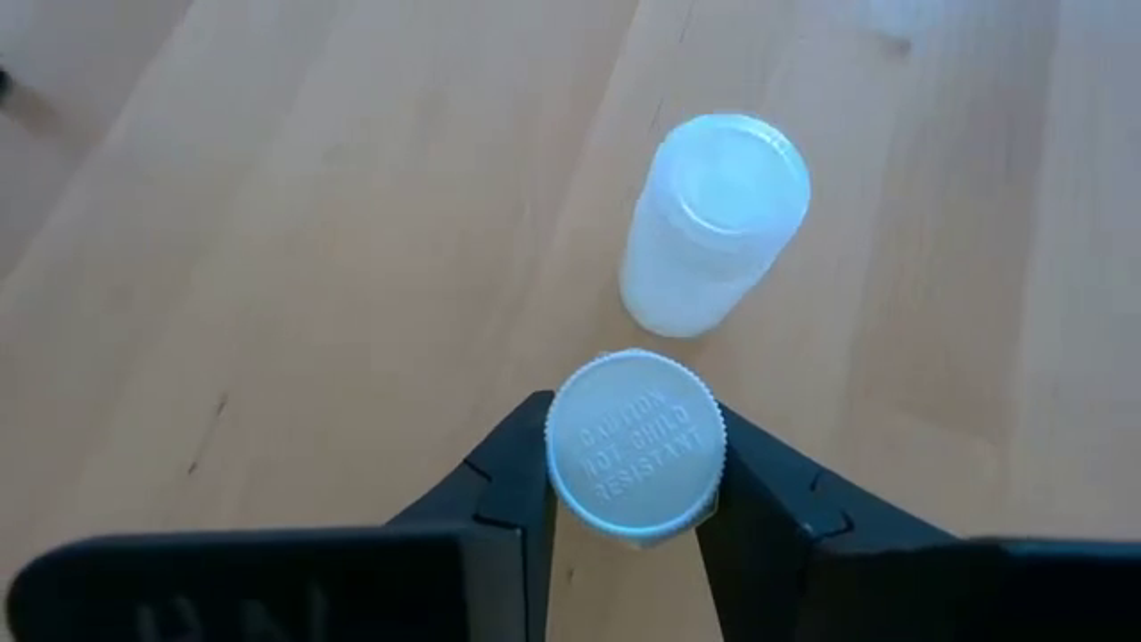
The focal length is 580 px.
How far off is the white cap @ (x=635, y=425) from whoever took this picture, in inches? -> about 3.3 inches
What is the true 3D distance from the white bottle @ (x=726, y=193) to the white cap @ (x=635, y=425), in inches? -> about 2.1 inches
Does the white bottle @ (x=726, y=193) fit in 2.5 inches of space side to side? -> yes
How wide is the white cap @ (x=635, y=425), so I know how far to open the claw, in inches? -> about 1.0 inches
